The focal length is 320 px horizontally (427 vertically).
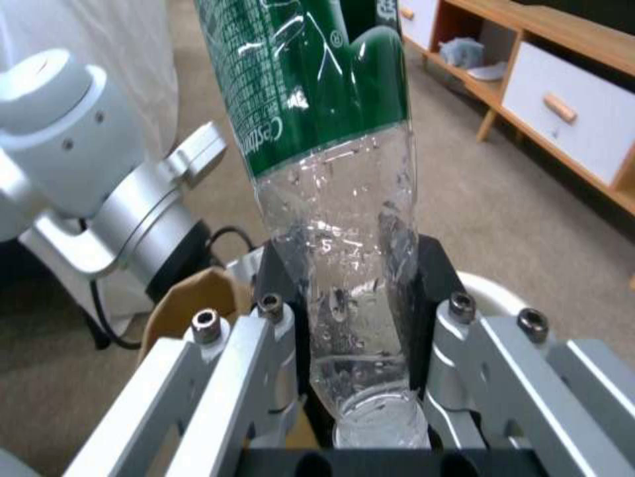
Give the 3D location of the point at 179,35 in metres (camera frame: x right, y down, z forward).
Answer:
(-0.903, -0.994, 2.094)

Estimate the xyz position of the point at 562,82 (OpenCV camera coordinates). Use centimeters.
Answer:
(80.9, -38.8, 106.1)

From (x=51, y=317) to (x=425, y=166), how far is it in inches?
47.80

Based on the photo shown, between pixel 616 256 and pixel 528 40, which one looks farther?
pixel 528 40

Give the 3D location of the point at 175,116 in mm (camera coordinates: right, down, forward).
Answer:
(-556, -357, 1257)

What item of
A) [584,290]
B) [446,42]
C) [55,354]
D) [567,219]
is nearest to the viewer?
[55,354]

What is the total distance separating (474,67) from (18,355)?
178.8cm

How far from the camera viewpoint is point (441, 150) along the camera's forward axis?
4.491ft

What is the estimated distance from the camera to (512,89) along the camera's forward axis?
4.078 ft

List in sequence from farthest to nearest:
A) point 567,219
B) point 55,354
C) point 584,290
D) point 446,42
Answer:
1. point 446,42
2. point 567,219
3. point 584,290
4. point 55,354

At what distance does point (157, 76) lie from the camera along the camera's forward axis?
1.086 meters

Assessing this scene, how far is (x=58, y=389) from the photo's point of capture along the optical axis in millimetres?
625

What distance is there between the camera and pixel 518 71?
3.992 feet

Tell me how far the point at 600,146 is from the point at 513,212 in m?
0.268

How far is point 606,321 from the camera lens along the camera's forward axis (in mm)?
843

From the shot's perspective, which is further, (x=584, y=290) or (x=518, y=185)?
(x=518, y=185)

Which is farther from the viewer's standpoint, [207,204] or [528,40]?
[528,40]

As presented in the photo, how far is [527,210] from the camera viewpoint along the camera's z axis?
1131 mm

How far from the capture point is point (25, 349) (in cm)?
67.3

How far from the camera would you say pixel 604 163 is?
952 millimetres

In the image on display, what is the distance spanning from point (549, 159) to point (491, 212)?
19.47 inches

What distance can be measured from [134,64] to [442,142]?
117.4 centimetres

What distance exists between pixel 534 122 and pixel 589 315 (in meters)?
0.567
